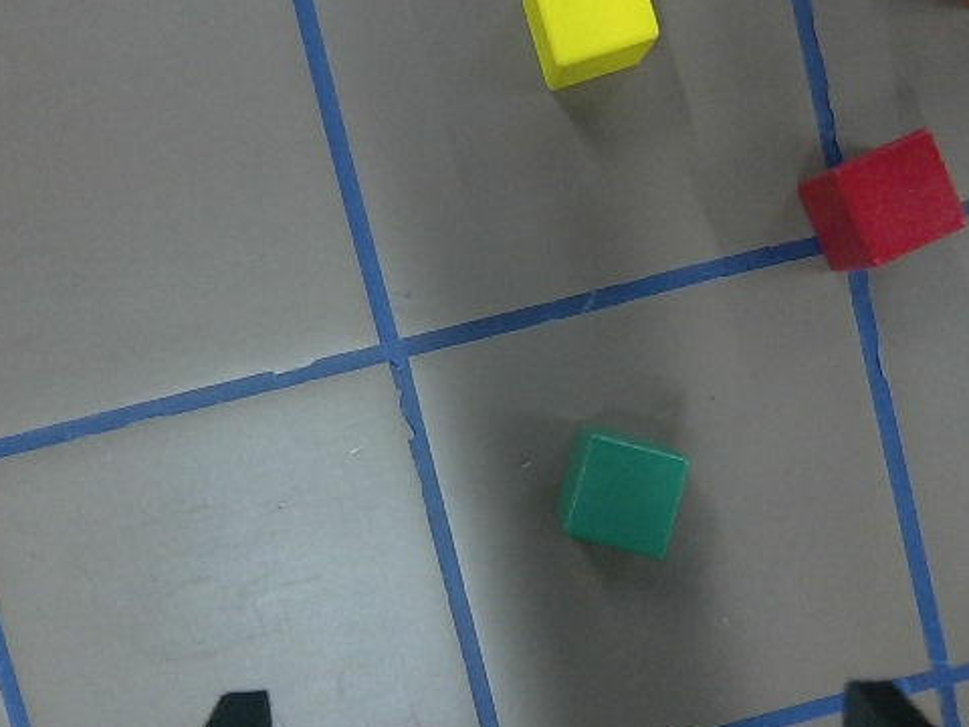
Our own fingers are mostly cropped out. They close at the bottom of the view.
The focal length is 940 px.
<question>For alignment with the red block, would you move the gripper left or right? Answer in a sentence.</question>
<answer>With respect to the fingers, the red block is located on the right.</answer>
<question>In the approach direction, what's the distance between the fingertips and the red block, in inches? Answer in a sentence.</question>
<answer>For the fingertips to be even with the red block, the arm must advance 11.1 inches.</answer>
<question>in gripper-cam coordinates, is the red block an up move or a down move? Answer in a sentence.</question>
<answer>From the wrist cam's viewpoint, getting the tool on the red block means going up.</answer>
